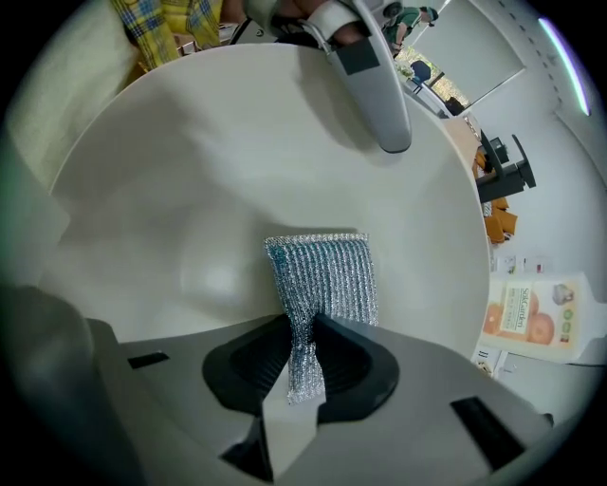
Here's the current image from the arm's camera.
Distance of the spot at pixel (295, 317) relative to the scrubber located at (324, 277)? I need it in m. Roughly is fine.
Around 0.04 meters, point to point.
From where this photo was taken, how far away is the spot at pixel (362, 121)? I need it in m. Roughly is fine.
Somewhere near 0.08 meters.
Measure the straight-line distance from the spot at pixel (394, 158) to the spot at pixel (201, 234). I need it in m. Roughly is fine.
Best guess: 0.16 meters.
Give me the range from the camera to the spot at pixel (202, 297). I need it in m. Roughly is fine.
Close to 0.10 meters.
Say the depth of the scrubber located at (324, 277). I need it in m. Roughly is fine.
The depth is 0.10 meters.
Give an estimate of the distance between the spot at pixel (202, 297) and the spot at pixel (240, 165). I need it in m. Roughly is fine.
It comes to 0.10 meters.
